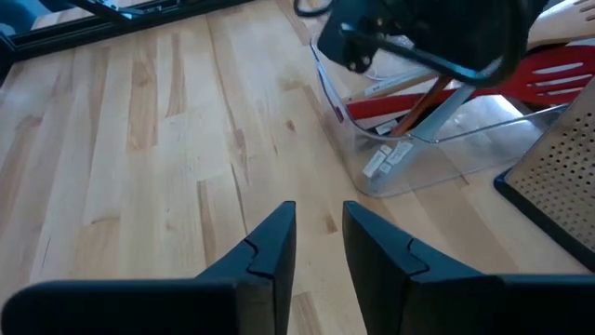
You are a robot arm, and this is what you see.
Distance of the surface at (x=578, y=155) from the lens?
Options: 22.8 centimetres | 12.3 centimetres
22.8 centimetres
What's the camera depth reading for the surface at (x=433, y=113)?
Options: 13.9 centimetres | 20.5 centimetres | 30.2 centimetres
30.2 centimetres
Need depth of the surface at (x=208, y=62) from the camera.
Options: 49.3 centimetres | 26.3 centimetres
49.3 centimetres
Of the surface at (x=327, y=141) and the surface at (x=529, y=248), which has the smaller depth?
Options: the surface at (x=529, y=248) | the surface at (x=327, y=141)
the surface at (x=529, y=248)
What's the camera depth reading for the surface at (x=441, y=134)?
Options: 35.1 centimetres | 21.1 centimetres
35.1 centimetres
